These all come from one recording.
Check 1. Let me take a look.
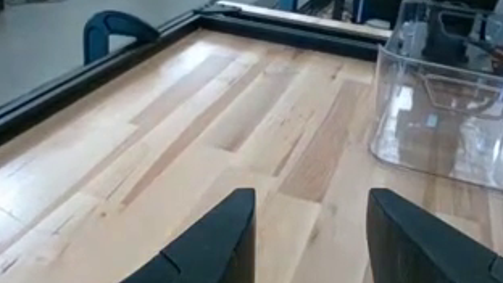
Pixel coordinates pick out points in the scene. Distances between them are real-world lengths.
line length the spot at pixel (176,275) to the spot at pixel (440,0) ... 68.5 cm
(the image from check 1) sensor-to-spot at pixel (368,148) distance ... 50.7 cm
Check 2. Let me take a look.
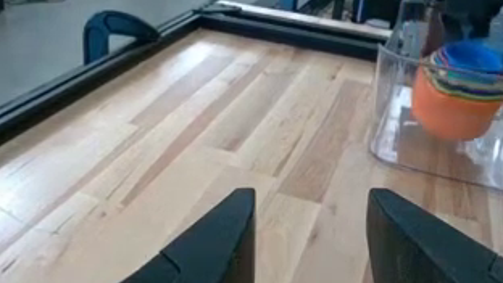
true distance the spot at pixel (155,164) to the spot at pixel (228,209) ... 36.3 cm
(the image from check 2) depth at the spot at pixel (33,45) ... 301.8 cm
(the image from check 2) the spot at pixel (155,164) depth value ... 44.8 cm
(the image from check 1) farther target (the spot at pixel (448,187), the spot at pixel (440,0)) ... The spot at pixel (440,0)
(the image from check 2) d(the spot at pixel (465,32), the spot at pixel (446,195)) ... 14.8 cm
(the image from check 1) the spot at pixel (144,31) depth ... 67.0 cm
